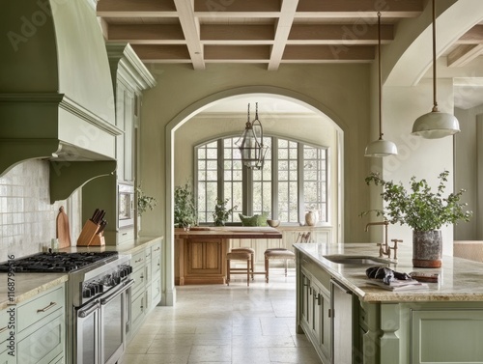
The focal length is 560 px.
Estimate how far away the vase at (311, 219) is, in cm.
1128.1
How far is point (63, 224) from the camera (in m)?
5.078
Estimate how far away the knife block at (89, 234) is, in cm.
518.8
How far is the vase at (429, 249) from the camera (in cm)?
369.9
